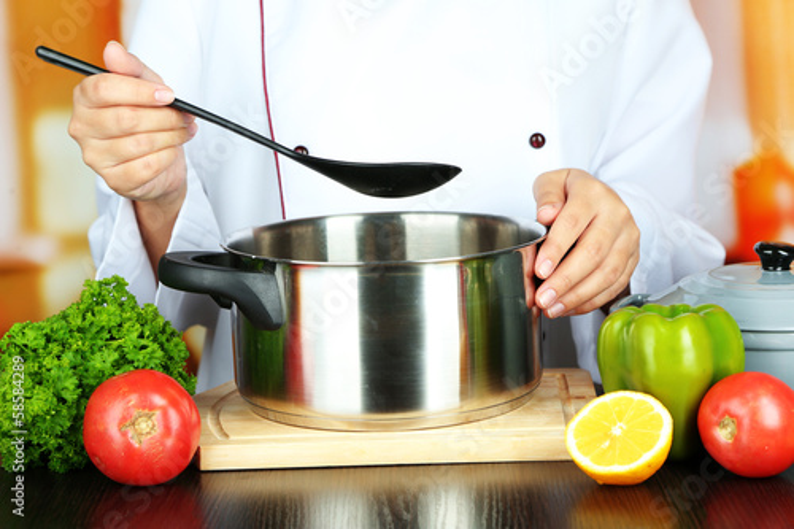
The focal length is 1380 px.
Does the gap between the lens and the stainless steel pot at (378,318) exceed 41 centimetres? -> yes
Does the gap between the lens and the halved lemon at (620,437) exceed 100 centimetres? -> no
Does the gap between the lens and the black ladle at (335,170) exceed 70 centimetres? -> yes
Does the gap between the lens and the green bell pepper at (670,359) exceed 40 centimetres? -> yes
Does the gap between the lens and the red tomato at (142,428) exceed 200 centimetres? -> no
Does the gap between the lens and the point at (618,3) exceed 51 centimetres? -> yes
